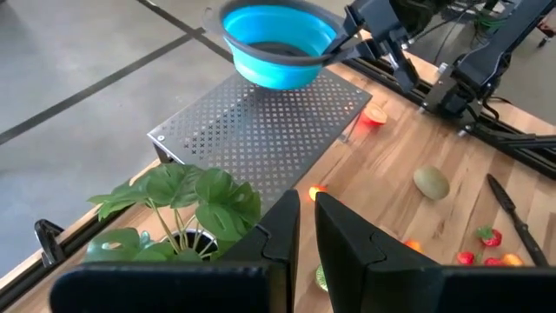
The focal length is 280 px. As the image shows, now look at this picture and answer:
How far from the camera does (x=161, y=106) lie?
1.68 metres

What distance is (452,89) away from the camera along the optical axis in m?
0.66

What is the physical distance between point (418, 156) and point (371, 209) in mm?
184

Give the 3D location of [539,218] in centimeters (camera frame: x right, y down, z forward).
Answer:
(52.6, 12.1, 56.2)

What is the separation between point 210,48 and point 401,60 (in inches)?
75.65

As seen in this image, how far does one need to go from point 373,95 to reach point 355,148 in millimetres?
185

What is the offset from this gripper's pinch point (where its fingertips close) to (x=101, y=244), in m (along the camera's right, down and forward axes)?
(-0.178, 0.061, 0.152)

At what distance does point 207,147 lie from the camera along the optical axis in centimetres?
41.1

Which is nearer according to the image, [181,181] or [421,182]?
[181,181]

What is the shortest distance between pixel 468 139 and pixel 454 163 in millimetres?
94

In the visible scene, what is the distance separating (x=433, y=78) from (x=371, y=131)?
27.9 centimetres

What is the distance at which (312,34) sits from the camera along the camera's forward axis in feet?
1.58

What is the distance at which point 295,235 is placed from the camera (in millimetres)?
76

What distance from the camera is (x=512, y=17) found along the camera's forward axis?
502mm

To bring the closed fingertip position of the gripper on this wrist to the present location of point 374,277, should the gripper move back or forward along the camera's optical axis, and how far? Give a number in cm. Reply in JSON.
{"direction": "back", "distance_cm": 5.5}

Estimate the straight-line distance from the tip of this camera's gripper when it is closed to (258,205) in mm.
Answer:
236

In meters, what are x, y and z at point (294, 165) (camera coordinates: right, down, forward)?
(0.022, 0.010, 0.411)

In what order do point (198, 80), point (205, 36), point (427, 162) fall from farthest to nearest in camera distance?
point (205, 36), point (198, 80), point (427, 162)

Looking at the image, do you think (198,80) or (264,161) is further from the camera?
(198,80)

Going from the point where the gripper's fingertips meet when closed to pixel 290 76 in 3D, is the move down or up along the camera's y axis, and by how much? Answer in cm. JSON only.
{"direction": "up", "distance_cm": 13.4}

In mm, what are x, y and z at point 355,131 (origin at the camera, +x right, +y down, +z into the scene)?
(172, -62, 637)

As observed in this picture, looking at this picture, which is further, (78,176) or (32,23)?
(32,23)

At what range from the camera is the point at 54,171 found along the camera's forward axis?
1390mm

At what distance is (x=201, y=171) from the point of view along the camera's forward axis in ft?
1.07

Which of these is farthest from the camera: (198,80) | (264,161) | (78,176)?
(198,80)

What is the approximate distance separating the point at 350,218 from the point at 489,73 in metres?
0.66

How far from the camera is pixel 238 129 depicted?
43.5 cm
